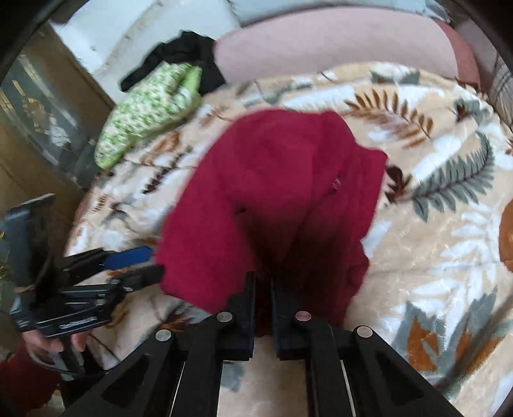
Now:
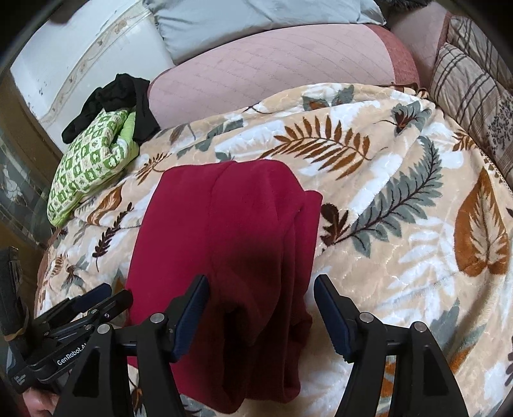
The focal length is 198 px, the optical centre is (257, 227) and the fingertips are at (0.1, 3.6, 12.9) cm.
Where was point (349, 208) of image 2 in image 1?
[412, 173]
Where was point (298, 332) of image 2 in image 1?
[351, 276]
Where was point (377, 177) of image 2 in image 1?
[439, 152]
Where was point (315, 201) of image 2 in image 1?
[380, 161]
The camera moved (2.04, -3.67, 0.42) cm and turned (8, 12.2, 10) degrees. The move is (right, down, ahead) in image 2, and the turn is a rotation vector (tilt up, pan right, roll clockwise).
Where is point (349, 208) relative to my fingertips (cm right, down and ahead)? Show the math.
In image 1: (412, 173)
Lens distortion: too large to triangulate
Depth by eye ≈ 18.7 cm
Right of the camera ≈ 9.3 cm
Down from the camera ≈ -2.0 cm
From the fingertips = (right, down, depth) - fingertips = (9.3, -2.0, 18.7) - (0.1, 3.6, 12.9) = (9.2, -5.6, 5.8) cm
Would the fingertips close on that exact spot? no
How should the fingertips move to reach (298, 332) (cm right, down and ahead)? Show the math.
In image 1: (351, 276)
Lens distortion: too large to triangulate
Depth by eye ≈ 14.1 cm
Right of the camera ≈ 3.2 cm
Down from the camera ≈ 8.4 cm
From the fingertips = (right, down, depth) - fingertips = (3.2, 8.4, 14.1) - (0.1, 3.6, 12.9) = (3.1, 4.8, 1.2) cm
Would the fingertips close on that exact spot? no
